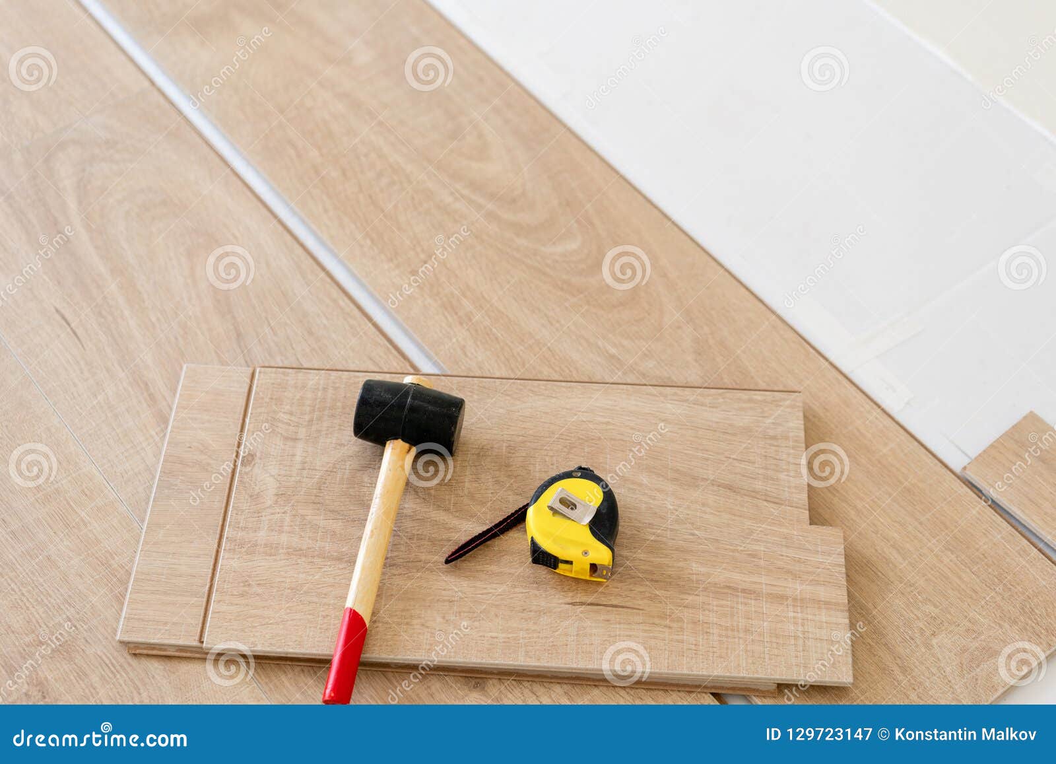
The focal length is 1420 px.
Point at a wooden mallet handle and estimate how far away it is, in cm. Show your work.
Location: (367, 570)
Opposite edges: (332, 702), (415, 376)
Size in pixels = √((415 − 332)² + (702 − 376)²) = 336 px
Actual size ≈ 23.7 cm
Depth = focal length × actual size ÷ size in pixels = 1420 × 23.7 ÷ 336 = 100.2 cm
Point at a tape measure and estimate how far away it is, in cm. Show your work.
Location: (564, 526)
Opposite edges: (448, 556), (619, 518)
Size in pixels = √((619 − 448)² + (556 − 518)²) = 175 px
Actual size ≈ 12.4 cm
Depth = focal length × actual size ÷ size in pixels = 1420 × 12.4 ÷ 175 = 100.6 cm
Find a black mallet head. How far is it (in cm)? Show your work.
Location: (408, 415)
Opposite edges: (356, 408), (461, 422)
Size in pixels = √((461 − 356)² + (422 − 408)²) = 106 px
Actual size ≈ 7.7 cm
Depth = focal length × actual size ÷ size in pixels = 1420 × 7.7 ÷ 106 = 103.2 cm
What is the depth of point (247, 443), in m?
1.072
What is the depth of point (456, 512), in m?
1.042
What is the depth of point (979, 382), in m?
1.164
